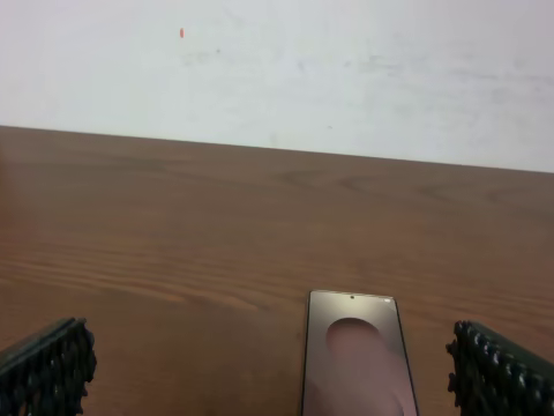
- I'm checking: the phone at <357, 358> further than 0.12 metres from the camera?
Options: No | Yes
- Yes
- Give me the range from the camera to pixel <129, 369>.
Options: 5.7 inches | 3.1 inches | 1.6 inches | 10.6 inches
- 10.6 inches
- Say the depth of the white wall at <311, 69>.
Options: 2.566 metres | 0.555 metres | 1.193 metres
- 0.555 metres
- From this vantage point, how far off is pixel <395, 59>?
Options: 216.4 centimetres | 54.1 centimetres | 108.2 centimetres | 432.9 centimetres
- 54.1 centimetres
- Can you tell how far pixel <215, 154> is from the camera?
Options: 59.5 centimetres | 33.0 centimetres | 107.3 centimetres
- 59.5 centimetres
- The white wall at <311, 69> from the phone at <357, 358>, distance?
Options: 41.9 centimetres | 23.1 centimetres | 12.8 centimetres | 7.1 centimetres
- 41.9 centimetres
